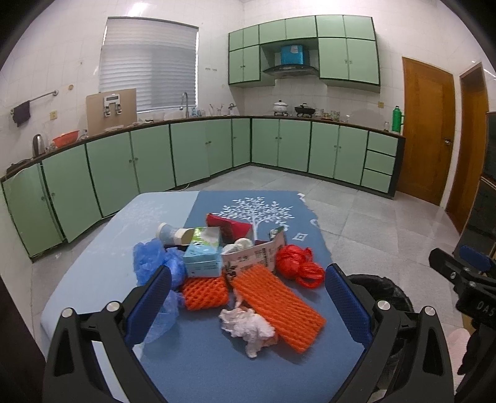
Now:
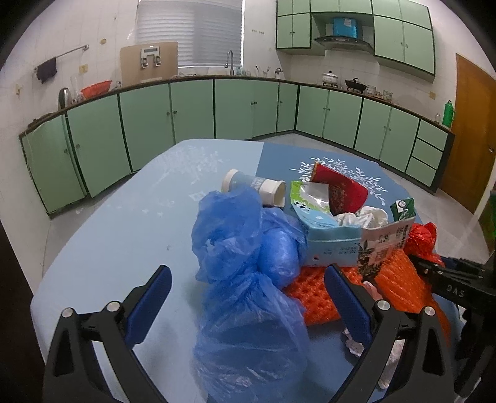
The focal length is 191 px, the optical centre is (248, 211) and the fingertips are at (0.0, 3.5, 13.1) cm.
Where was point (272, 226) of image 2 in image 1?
[169, 257]
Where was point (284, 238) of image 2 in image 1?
[173, 263]
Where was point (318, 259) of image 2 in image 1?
[194, 273]
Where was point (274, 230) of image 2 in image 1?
[170, 259]
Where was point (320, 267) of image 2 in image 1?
[200, 277]
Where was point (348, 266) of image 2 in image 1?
[215, 276]
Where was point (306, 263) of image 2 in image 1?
[188, 275]
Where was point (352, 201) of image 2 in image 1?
[237, 235]
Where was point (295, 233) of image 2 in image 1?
[179, 260]
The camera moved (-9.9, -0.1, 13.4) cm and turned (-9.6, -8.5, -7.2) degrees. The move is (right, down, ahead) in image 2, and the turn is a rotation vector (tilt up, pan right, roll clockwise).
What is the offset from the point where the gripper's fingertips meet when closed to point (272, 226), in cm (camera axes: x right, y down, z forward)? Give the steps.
In image 1: (169, 257)
Lens distortion: too large to triangulate
Depth by eye ≈ 14.7 cm
Right of the camera = (x − centre x) × depth / focal length = (272 − 248) × 14.7 / 191 = 1.8 cm
Down from the camera = (y − centre y) × depth / focal length = (226 − 211) × 14.7 / 191 = 1.2 cm
From the fingertips = (right, down, depth) − fingertips = (1.8, 1.2, 14.7) − (0.0, 3.5, 13.1) = (1.8, -2.3, 1.6) cm
Between the fingers? no
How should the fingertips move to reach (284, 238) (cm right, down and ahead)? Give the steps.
In image 1: (173, 263)
Lens distortion: too large to triangulate
Depth by eye ≈ 13.9 cm
Right of the camera = (x − centre x) × depth / focal length = (284 − 248) × 13.9 / 191 = 2.6 cm
Down from the camera = (y − centre y) × depth / focal length = (238 − 211) × 13.9 / 191 = 2.0 cm
From the fingertips = (right, down, depth) − fingertips = (2.6, 2.0, 13.9) − (0.0, 3.5, 13.1) = (2.6, -1.5, 0.8) cm
Between the fingers? maybe
